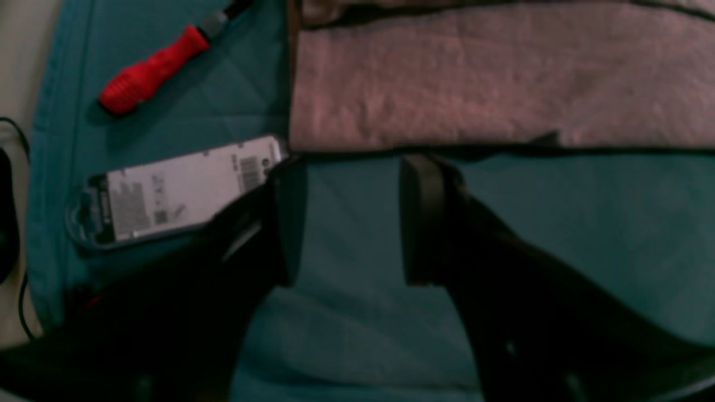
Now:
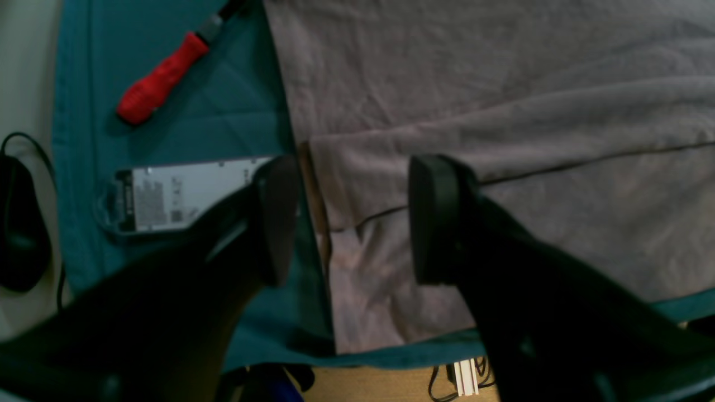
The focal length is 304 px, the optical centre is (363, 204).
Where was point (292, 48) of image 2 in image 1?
[300, 51]
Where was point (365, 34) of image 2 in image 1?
[378, 43]
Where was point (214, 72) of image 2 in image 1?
[215, 69]
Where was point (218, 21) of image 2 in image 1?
[222, 19]
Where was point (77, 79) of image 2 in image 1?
[68, 65]
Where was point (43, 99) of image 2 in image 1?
[30, 84]
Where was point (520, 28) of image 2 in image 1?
[541, 49]
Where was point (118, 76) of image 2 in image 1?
[112, 66]
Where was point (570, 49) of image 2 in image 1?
[593, 74]
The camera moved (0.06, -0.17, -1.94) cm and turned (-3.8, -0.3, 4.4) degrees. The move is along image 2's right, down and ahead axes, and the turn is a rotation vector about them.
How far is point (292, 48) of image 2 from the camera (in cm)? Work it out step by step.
Same point in image 1: (300, 51)
Lens distortion: small
Corrected for the turn = (300, 51) rotated by (3.8, 0.3, -4.4) degrees = (287, 31)
Disparity in y = 31 − 48 = -17 px
Pixels from centre = 31 − 204 = -173 px
Depth = (focal length × move down − pixels from centre × move ahead) ÷ disparity = (304 × (-0.17) − (-173) × (-1.94)) ÷ (-17) = (-51.68 − 335.62) ÷ (-17) = -387.3 ÷ (-17) = 22.8 cm
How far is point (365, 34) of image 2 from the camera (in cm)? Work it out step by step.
Same point in image 1: (378, 43)
Lens distortion: small
Corrected for the turn = (378, 43) rotated by (3.8, 0.3, -4.4) degrees = (367, 15)
Disparity in y = 15 − 34 = -19 px
Pixels from centre = 15 − 204 = -189 px
Depth = (focal length × move down − pixels from centre × move ahead) ÷ disparity = (304 × (-0.17) − (-189) × (-1.94)) ÷ (-19) = (-51.68 − 366.66) ÷ (-19) = -418.34 ÷ (-19) = 22.0 cm
